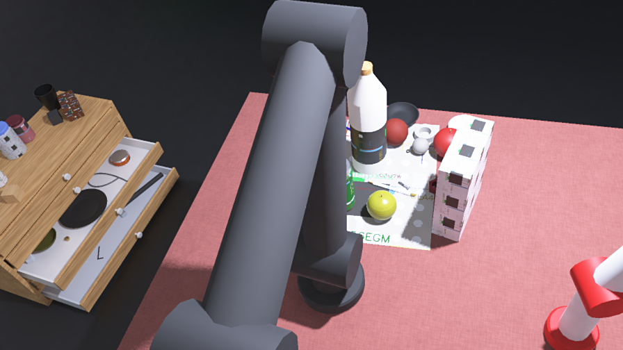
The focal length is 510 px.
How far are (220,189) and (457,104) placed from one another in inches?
67.64

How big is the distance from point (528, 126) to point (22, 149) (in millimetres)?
1928

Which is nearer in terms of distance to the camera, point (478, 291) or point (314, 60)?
point (314, 60)

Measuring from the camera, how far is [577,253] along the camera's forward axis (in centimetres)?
107.7

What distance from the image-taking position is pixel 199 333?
0.492m

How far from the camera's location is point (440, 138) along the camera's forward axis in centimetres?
124.4

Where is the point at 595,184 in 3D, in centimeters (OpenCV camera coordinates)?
(66.5, 2.2, 118.2)

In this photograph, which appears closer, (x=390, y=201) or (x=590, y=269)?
(x=590, y=269)

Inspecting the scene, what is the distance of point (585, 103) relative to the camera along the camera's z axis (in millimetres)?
2542

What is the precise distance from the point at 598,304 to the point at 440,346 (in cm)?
31.0

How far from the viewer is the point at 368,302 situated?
106.2cm

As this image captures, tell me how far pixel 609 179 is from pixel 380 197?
54.5 centimetres

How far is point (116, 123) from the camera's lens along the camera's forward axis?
2.352 metres

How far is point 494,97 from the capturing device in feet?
8.687

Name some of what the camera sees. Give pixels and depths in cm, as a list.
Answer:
- ball (396, 131): 128.2 cm
- pencil (393, 189): 123.5 cm

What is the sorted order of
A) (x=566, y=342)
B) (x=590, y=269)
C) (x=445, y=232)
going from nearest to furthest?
(x=590, y=269) → (x=566, y=342) → (x=445, y=232)

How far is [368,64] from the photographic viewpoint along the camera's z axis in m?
1.072

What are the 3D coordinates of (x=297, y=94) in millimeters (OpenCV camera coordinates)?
(-18, -100, 625)
